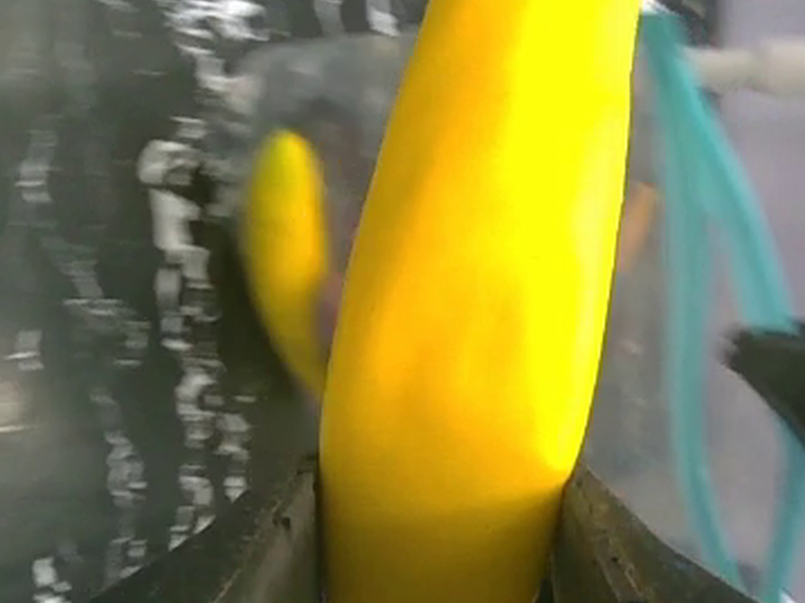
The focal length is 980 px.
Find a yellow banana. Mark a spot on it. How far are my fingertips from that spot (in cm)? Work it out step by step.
Where the fingertips would meet: pixel (434, 469), depth ≈ 14.9 cm
Yellow banana: pixel (464, 356), depth ≈ 12.6 cm
Ahead = object depth − fingertip depth = 12.6 − 14.9 = -2.3 cm
Right of the fingertips ≈ 0.4 cm
Down from the fingertips ≈ -1.7 cm
Total distance = √(ahead² + right² + down²) = √((-2.3)² + 0.4² + (-1.7)²) = 2.9 cm
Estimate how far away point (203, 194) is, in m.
0.432
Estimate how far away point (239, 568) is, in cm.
9.4
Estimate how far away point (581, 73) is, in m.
0.137
